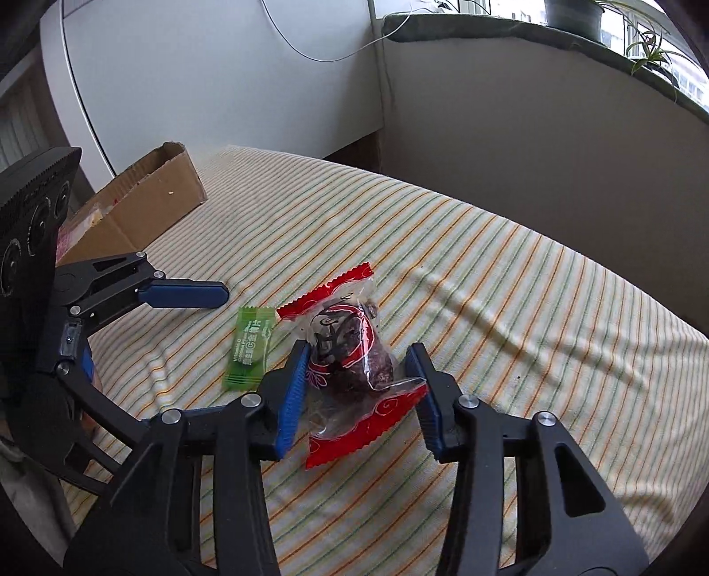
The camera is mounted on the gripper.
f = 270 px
How far is the striped cloth at <509, 283> to the red-edged snack packet at <349, 354>? A rough figure will do. -> 99 mm
Distance of the striped cloth at <509, 283> from the lens? A rough figure will do. -> 136 mm
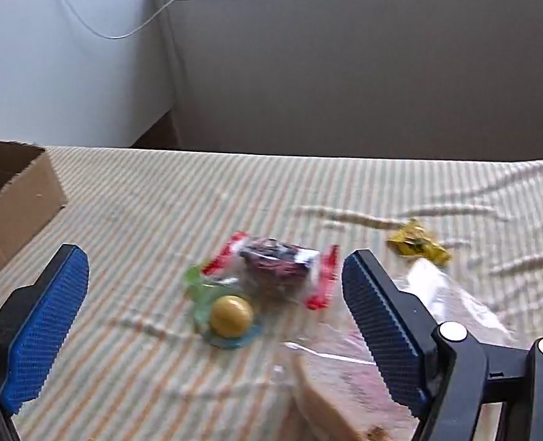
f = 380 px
How far is the teal wrapper at <232, 317> to the small yellow sweet at <417, 243>? A rough figure will do. -> 139 mm
Distance of the teal wrapper at <232, 317> from the lens? A rough figure will do. -> 225 mm
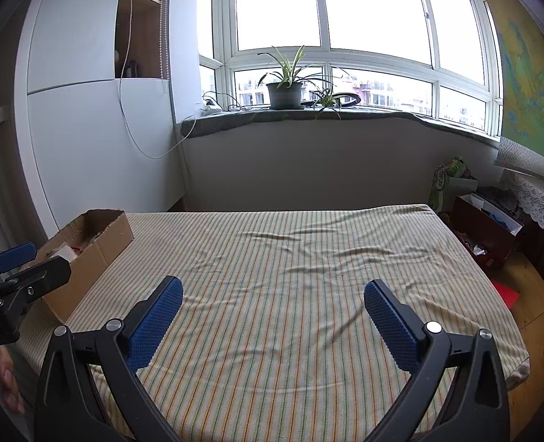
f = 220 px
How far is point <127, 266> to point <318, 166>? A rough figure will do. -> 694 mm
Distance of point <318, 166> from the lens? A rough figure will do. -> 786 mm
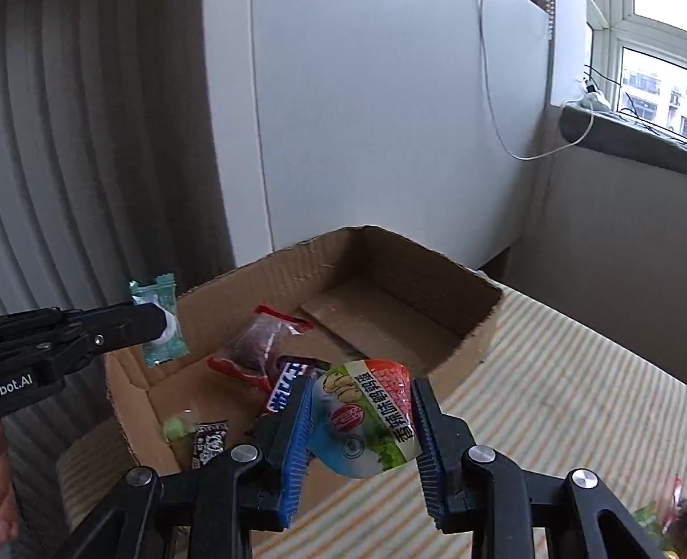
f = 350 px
How far is the green sweet at <176, 427> to the small black-and-white patterned sachet at <208, 440>? A rough figure will do. -> 28 mm
Distance of the green sweet at <176, 427> from the lens? A rough figure will do. -> 204 mm
